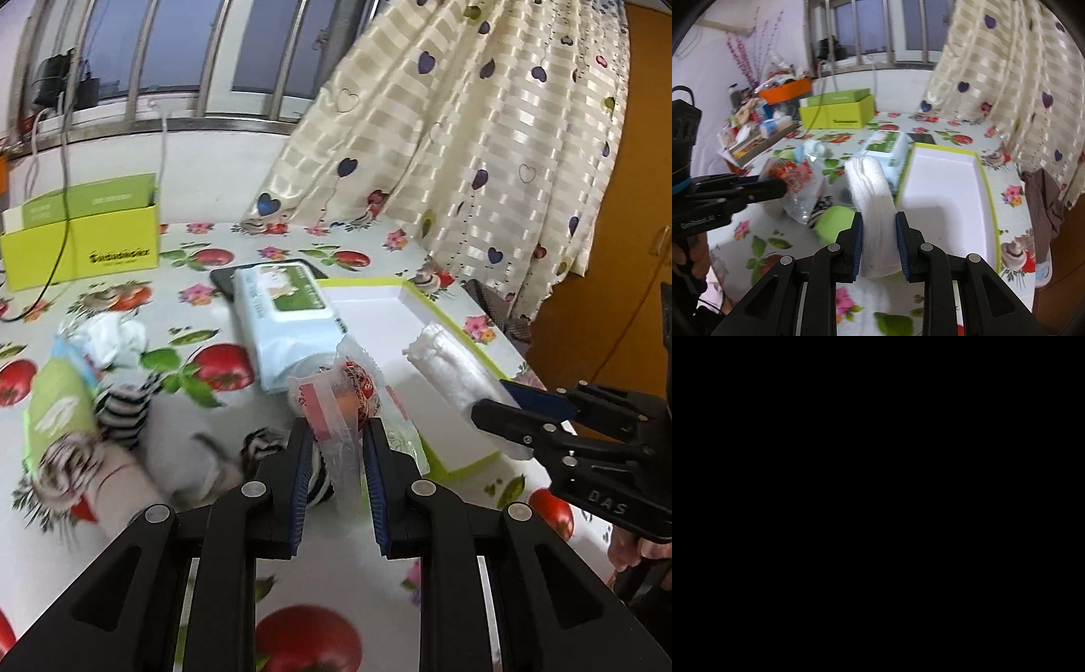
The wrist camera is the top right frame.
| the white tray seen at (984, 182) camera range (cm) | 25 |
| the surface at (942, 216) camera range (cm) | 23 |
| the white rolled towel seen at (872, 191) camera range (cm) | 12 |
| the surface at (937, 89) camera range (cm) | 48 |
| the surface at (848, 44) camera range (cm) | 56 |
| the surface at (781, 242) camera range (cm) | 21 |
